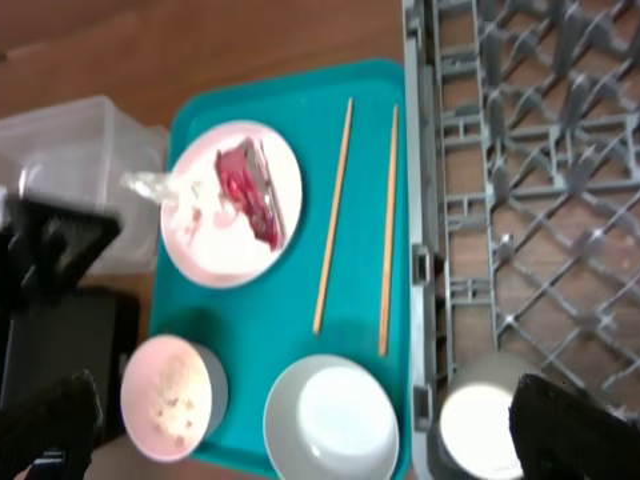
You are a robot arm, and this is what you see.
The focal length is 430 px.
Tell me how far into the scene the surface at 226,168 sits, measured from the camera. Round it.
about 0.46 m
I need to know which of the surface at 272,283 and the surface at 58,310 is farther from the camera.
the surface at 58,310
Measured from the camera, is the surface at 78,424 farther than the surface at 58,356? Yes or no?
no
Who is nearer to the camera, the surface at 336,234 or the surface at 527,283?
the surface at 527,283
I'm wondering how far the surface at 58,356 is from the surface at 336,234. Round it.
about 0.42 m
